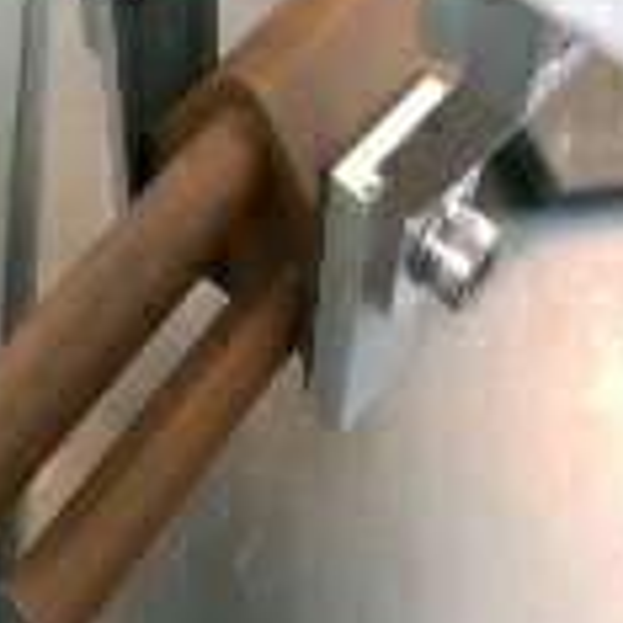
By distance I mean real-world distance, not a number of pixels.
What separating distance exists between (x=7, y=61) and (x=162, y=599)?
0.14m

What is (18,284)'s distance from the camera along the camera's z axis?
8.67 inches

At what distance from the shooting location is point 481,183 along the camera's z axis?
0.25m

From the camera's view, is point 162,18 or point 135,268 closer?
point 135,268

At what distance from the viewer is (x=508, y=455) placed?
0.20m

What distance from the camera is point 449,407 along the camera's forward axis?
0.675 ft

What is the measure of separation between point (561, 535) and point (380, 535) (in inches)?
1.57

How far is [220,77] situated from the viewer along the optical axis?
0.424 feet

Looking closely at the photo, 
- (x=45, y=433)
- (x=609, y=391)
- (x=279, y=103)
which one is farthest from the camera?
(x=609, y=391)

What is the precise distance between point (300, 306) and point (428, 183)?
32 millimetres

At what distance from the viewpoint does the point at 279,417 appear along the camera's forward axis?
0.20 m

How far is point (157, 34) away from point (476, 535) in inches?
4.20

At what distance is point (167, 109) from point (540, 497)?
108 mm

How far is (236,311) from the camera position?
13.0 cm

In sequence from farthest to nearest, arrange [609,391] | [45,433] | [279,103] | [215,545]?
1. [609,391]
2. [215,545]
3. [279,103]
4. [45,433]

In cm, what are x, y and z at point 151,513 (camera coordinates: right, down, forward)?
(-2.2, 2.1, 11.4)

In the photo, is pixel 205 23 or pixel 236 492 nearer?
pixel 205 23

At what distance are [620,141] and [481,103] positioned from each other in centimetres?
15.8

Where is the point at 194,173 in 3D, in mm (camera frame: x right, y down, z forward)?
(-17, -15, 123)

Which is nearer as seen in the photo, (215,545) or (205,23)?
(205,23)

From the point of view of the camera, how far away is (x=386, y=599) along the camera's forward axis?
0.18 m

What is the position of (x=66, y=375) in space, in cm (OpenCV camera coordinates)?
(-3.2, 0.6, 10.7)

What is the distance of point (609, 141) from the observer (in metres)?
0.25
